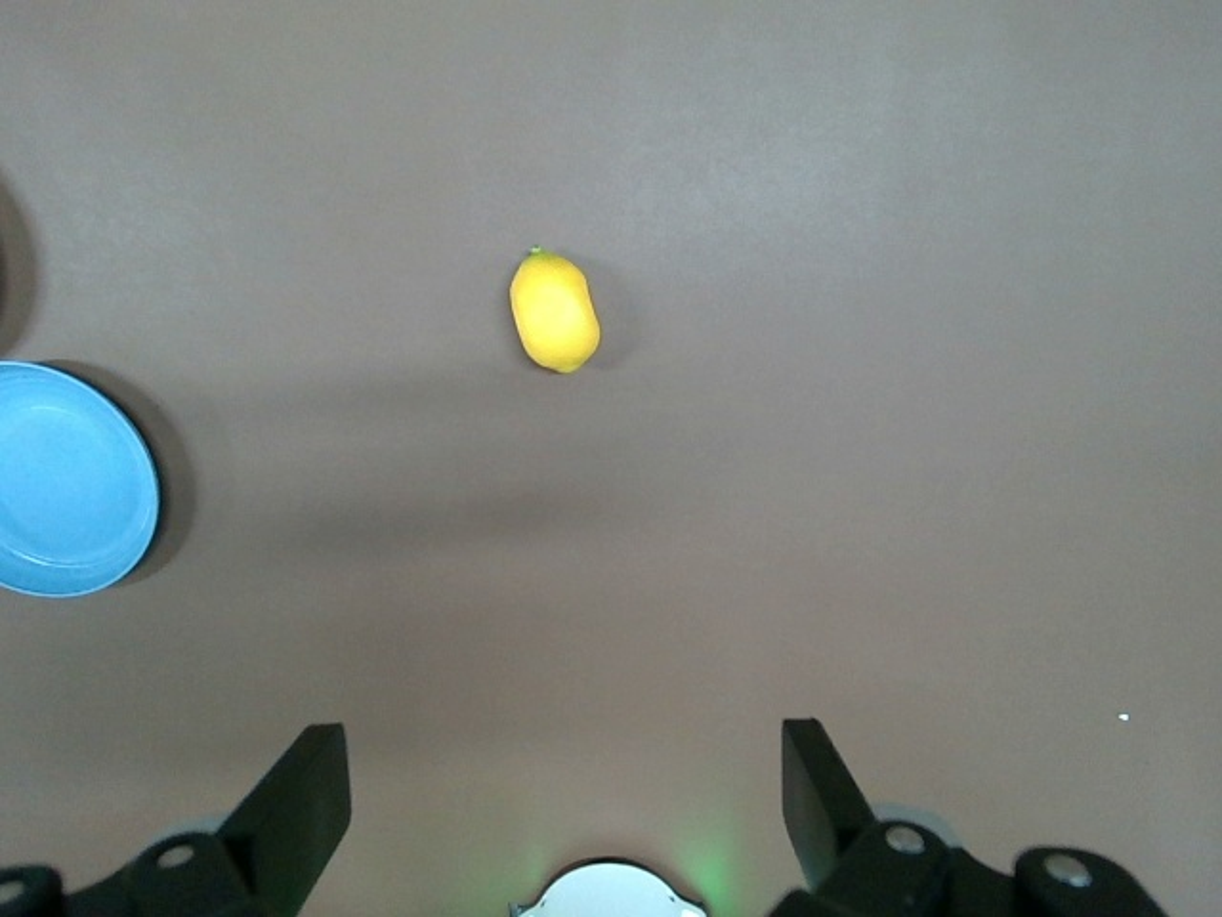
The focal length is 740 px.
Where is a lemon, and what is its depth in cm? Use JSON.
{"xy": [548, 291], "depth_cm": 52.1}
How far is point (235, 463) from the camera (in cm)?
61.1
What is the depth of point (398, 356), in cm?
58.6
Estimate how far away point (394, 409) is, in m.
0.60
